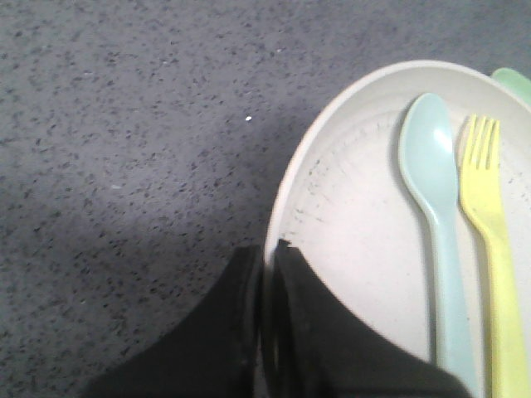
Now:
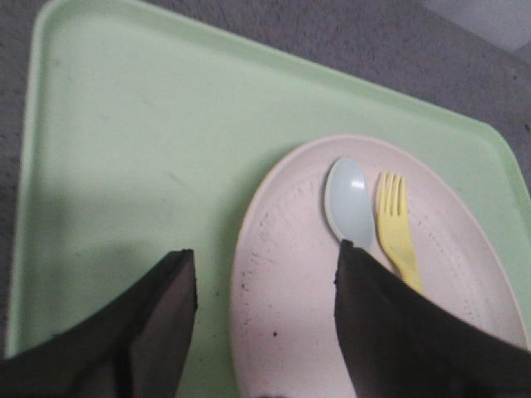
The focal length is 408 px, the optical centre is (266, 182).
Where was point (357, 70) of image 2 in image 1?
out of view
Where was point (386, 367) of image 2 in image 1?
on the gripper
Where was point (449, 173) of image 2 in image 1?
out of view
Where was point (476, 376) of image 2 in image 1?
on the gripper
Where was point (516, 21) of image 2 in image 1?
out of view
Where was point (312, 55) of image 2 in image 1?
out of view
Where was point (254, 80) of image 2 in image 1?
out of view
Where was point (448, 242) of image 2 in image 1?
out of view
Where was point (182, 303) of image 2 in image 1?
on the gripper
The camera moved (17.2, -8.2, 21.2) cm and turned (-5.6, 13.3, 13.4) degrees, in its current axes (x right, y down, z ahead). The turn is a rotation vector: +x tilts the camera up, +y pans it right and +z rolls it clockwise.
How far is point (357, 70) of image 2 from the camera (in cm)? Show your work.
Same point in image 1: out of view, so can't triangulate
Depth ≈ 29.3 cm
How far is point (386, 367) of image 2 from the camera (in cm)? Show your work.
Same point in image 1: it moves with the camera, so can't triangulate
Depth ≈ 8.1 cm
